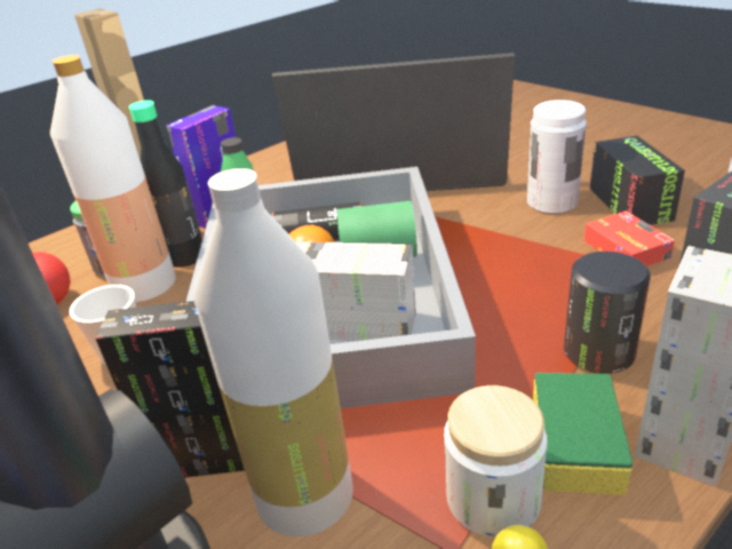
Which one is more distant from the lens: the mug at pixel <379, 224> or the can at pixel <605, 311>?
The mug.
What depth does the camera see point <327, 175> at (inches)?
40.8 inches.
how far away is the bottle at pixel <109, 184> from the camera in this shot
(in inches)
30.4 inches.
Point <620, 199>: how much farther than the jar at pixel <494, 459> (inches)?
17.4 inches.
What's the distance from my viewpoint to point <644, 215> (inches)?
35.1 inches.
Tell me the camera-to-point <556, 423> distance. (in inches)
22.2 inches.
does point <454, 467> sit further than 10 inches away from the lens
Yep.
